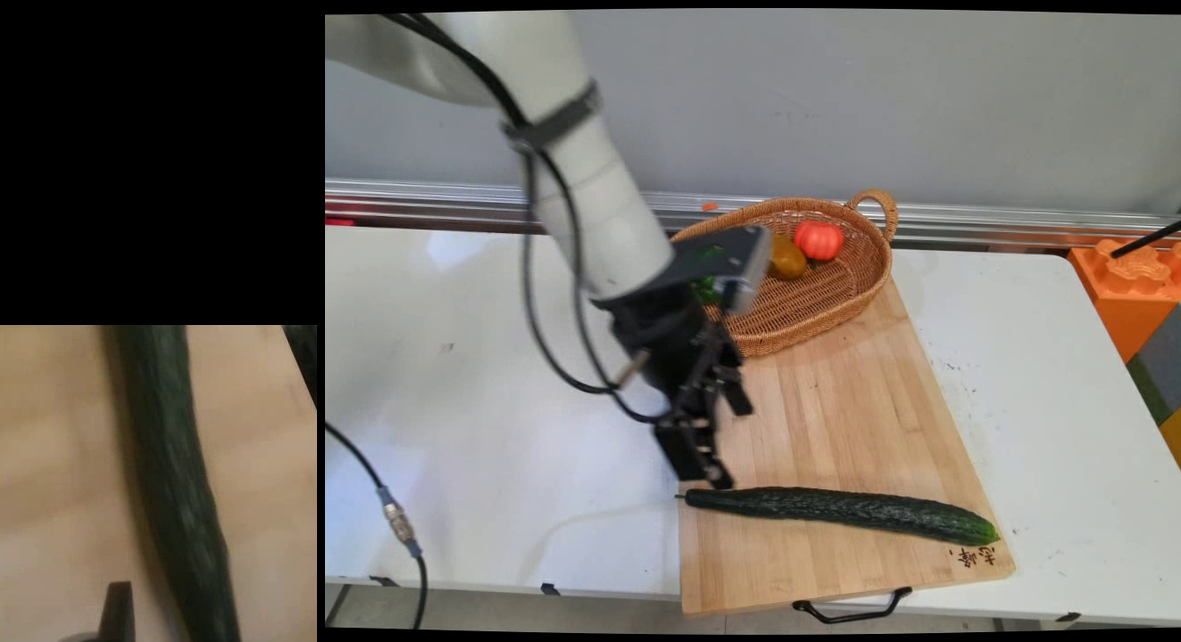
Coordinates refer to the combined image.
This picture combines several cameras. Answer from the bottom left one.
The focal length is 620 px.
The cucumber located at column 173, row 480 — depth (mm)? 309 mm or so.
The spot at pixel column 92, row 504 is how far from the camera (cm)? Its depth is about 32.2 cm.
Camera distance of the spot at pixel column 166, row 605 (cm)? 31.9 cm.
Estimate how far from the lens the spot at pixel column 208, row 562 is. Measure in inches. Estimated at 11.9 in.
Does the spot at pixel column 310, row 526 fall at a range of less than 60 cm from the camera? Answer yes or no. yes
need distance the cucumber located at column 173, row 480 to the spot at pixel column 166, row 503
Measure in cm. About 1.2 cm apart.
